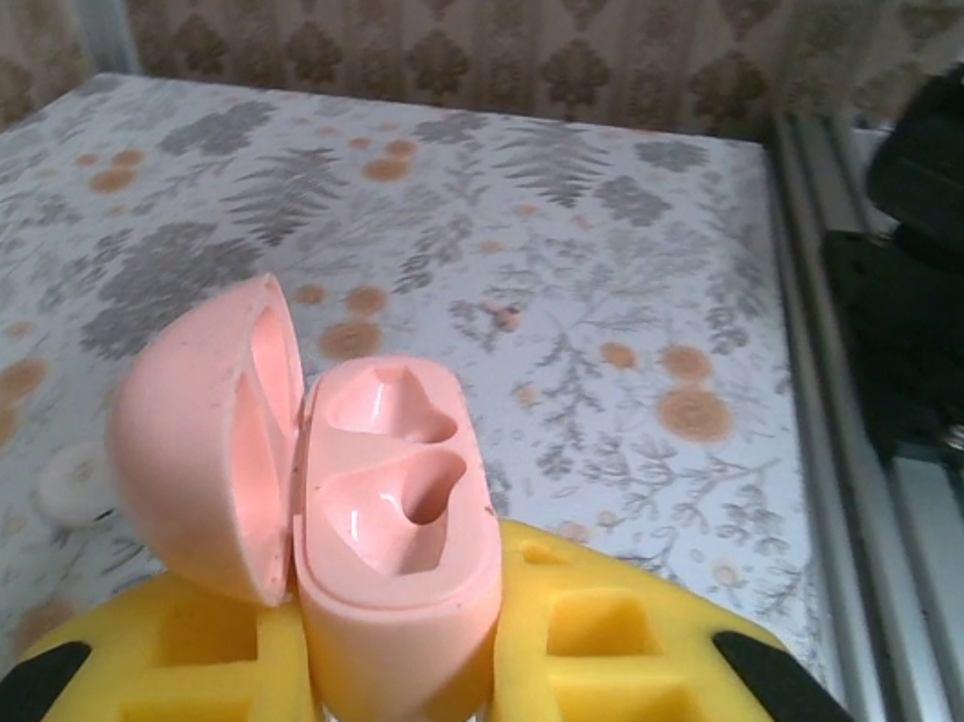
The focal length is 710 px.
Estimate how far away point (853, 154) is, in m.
0.602
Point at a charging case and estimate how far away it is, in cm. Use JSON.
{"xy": [387, 544], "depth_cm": 7.1}
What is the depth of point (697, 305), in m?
0.458
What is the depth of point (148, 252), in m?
0.531
